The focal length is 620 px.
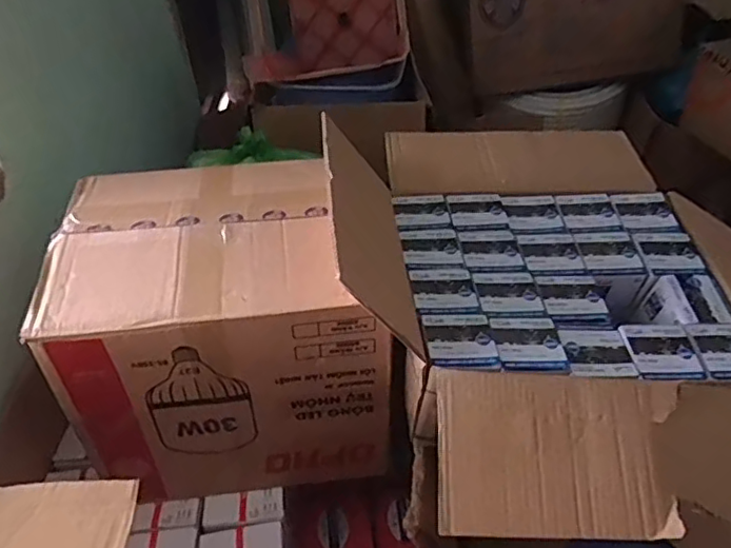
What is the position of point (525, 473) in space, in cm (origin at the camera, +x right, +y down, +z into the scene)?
(17.4, 21.7, 67.8)

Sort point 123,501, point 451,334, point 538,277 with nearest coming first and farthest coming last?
point 123,501 < point 451,334 < point 538,277

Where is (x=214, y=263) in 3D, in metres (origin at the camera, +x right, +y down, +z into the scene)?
(-0.188, -0.012, 0.774)

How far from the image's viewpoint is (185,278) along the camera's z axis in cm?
75.3

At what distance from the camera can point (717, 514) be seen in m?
0.707

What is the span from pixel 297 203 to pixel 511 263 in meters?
0.313

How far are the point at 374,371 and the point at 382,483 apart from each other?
36.3cm

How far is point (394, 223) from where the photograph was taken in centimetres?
91.5

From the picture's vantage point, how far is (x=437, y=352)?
0.734m

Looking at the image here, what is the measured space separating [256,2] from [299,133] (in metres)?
0.307

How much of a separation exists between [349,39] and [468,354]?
123.6cm

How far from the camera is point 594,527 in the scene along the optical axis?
2.176ft

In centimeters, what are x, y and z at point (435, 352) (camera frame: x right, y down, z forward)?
(8.2, 9.2, 73.4)

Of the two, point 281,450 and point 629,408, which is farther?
point 281,450

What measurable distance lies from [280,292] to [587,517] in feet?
1.379

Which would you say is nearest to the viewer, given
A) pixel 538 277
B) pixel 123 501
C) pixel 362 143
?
pixel 123 501

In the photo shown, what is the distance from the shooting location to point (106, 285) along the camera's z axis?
2.452ft

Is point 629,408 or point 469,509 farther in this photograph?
point 629,408

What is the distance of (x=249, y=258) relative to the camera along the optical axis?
78.3cm

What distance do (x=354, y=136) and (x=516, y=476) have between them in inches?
38.06

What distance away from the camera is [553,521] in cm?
66.0

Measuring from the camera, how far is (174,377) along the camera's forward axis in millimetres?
772

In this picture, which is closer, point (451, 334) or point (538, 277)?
point (451, 334)
